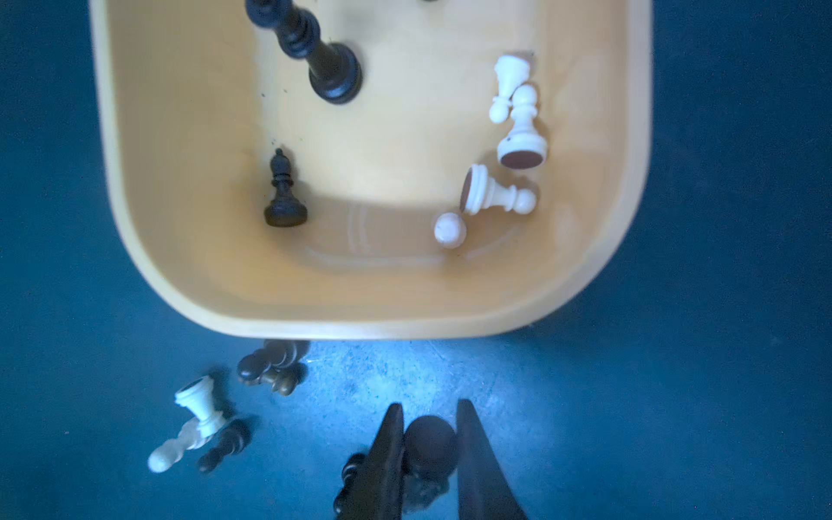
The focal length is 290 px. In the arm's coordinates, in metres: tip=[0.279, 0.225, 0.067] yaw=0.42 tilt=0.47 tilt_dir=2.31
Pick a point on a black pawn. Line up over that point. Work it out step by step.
Black pawn: at (235, 437)
Where the gripper would land: (421, 422)
Gap right in the image ≈ -0.115 m
Gap up in the image ≈ -0.048 m
Image right, in the arm's axes = (cos(yaw), sin(yaw)) = (cos(0.42), sin(0.42)) = (0.913, 0.408)
Image up, in the arm's axes = (-sin(yaw), cos(yaw)) = (-0.408, 0.913)
Move = gap right × image right + gap up × image up = -0.115 × (0.913, 0.408) + (-0.048) × (-0.408, 0.913) = (-0.085, -0.091) m
Goal = tip + move = (0.279, 0.225) + (-0.085, -0.091) = (0.194, 0.134) m
Distance to move = √((-0.085)² + (-0.091)²) = 0.125 m
Lined up before the move (within 0.02 m)? 0.125 ≥ 0.02, so no
